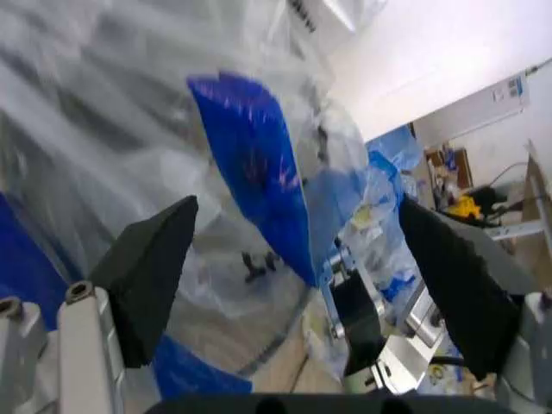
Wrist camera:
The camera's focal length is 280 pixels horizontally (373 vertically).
Q: Which of the two, the surface at [410, 160] or the garbage bag near [250, 165], is further from the camera?
A: surface at [410, 160]
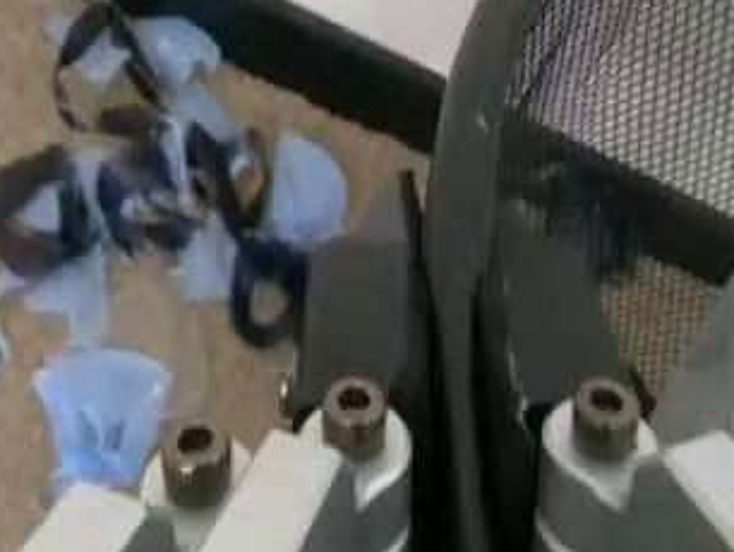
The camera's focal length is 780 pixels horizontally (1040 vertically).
Q: Which of the two, the surface at [353, 49] or the surface at [137, 342], is further from the camera?
A: surface at [353, 49]
